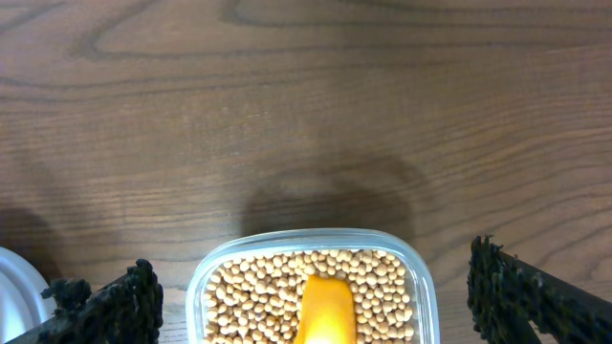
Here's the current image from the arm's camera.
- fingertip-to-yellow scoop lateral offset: 1.5 cm to the right
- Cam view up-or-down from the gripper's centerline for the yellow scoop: down
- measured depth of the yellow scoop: 19.0 cm
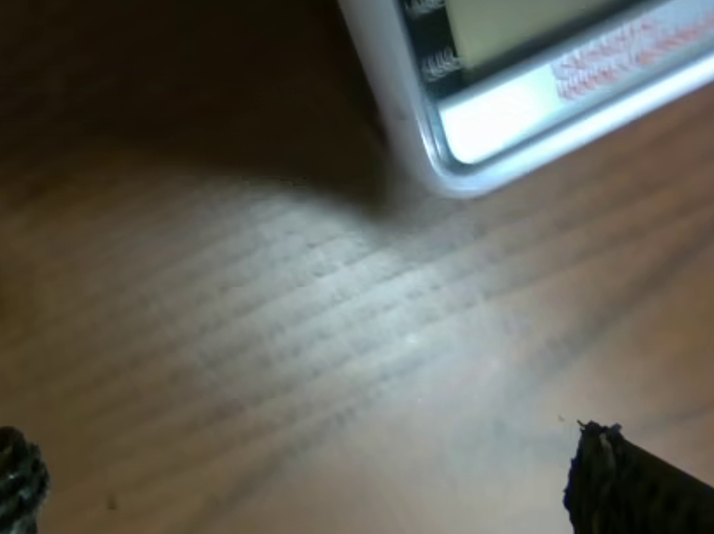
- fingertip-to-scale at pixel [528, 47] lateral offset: 3.7 cm to the right
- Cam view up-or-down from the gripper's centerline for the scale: up
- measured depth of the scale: 9.3 cm
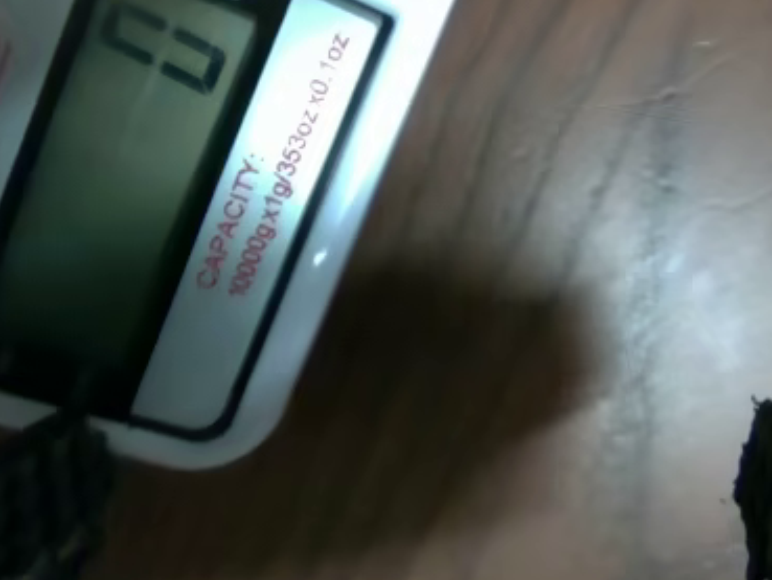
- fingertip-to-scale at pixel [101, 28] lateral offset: 4.2 cm to the left
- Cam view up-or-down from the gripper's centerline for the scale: up
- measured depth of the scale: 8.8 cm
